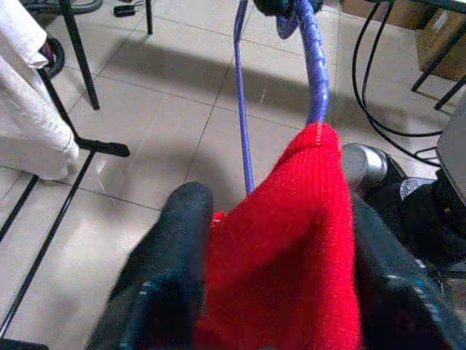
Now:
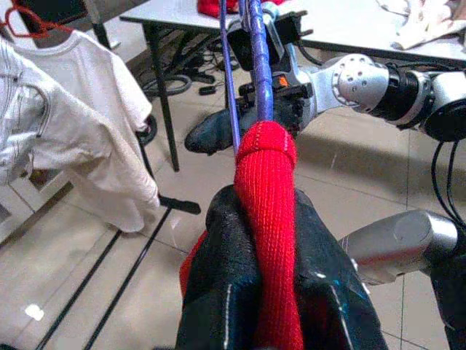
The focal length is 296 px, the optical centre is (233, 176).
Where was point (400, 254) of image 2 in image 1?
hidden
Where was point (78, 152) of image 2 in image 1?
out of view
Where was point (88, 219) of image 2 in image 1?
out of view
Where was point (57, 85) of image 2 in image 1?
out of view
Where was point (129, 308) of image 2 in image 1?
[59, 263]
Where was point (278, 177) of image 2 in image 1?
moved
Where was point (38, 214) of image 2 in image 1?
out of view
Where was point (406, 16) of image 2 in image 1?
out of view
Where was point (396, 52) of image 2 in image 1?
out of view
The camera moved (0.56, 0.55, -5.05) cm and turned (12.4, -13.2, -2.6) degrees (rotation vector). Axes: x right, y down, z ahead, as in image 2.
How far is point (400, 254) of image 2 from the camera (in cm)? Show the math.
Same point in image 1: hidden, so can't triangulate
Depth ≈ 41.3 cm
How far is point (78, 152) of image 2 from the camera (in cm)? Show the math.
Same point in image 1: out of view, so can't triangulate
Depth ≈ 59.8 cm
